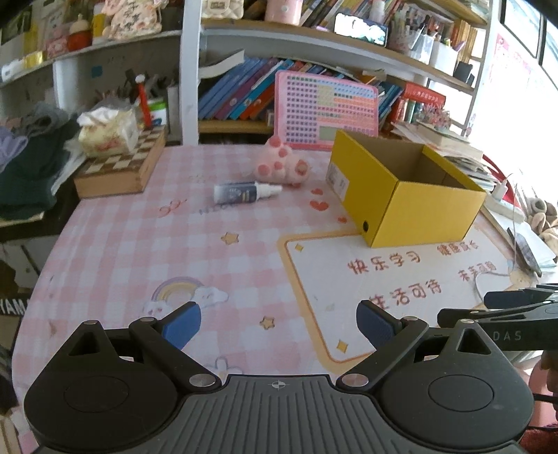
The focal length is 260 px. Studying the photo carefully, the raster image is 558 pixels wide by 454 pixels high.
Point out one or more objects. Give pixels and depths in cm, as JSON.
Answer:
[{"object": "table", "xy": [114, 244], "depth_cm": 32.3}, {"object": "pink plush paw", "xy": [280, 166], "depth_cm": 45.2}, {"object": "yellow box", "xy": [432, 206], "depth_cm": 34.9}, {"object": "small spray bottle", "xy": [244, 192], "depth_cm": 41.5}]

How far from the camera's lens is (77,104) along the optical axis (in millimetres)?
559

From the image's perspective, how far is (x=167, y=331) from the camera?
0.095m

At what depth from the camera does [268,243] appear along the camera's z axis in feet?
1.202

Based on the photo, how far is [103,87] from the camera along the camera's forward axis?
627mm

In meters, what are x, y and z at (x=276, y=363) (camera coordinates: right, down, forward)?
(-0.003, 0.119, 0.236)

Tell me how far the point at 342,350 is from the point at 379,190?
224 millimetres

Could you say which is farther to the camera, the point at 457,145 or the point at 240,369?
the point at 457,145

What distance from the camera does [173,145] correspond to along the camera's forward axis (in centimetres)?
64.2

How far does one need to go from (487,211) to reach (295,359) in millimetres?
660

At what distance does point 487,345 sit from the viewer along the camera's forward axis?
0.206 ft

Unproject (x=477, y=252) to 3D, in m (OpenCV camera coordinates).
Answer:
(0.399, 0.022, 0.419)

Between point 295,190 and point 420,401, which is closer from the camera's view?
point 420,401

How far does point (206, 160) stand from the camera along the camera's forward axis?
0.547 meters

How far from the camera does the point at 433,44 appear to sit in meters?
0.518

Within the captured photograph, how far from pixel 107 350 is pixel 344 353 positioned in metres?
0.239

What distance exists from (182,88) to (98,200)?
0.322 m

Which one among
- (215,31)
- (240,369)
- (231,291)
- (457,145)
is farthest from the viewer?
(457,145)
